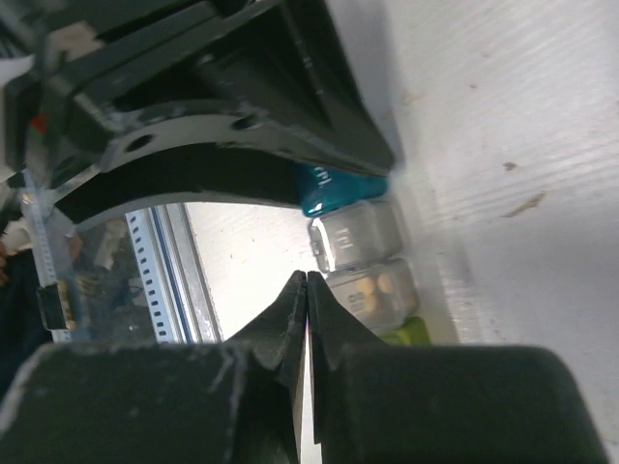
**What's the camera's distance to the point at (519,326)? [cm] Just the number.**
15.1

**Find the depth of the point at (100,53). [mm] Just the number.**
79

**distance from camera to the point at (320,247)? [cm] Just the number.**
18.3

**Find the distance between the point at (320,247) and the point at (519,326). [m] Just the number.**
0.091

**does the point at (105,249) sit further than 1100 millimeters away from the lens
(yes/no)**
no

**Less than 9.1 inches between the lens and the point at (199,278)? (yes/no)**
no

